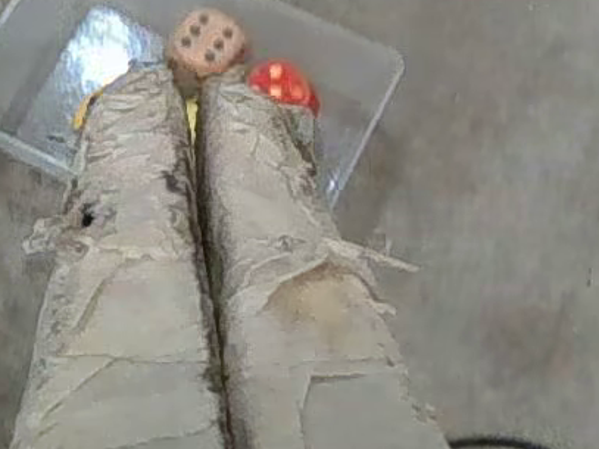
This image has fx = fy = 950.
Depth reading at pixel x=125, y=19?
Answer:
28.3 inches
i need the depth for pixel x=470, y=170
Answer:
28.1 inches
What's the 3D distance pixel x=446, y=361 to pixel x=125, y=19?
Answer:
13.4 inches
